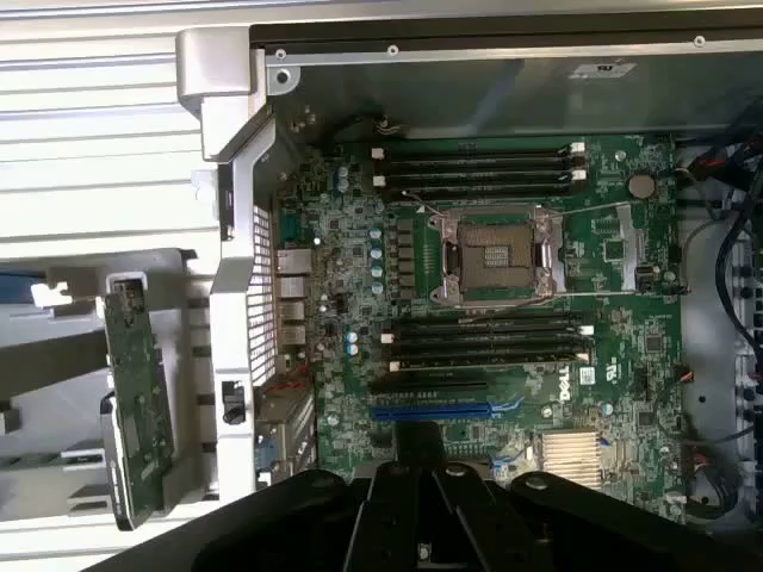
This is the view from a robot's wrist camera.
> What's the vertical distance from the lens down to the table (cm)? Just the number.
37.0
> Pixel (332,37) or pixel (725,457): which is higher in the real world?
pixel (332,37)
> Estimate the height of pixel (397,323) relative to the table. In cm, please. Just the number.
1.8
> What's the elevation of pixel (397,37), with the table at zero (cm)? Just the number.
16.1
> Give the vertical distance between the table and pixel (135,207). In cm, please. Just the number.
0.0
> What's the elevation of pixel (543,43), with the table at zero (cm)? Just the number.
15.6
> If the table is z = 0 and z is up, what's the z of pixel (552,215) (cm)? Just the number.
1.9
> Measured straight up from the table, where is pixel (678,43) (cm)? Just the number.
15.3
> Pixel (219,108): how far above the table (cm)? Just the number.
16.2
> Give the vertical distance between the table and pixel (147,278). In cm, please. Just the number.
3.9
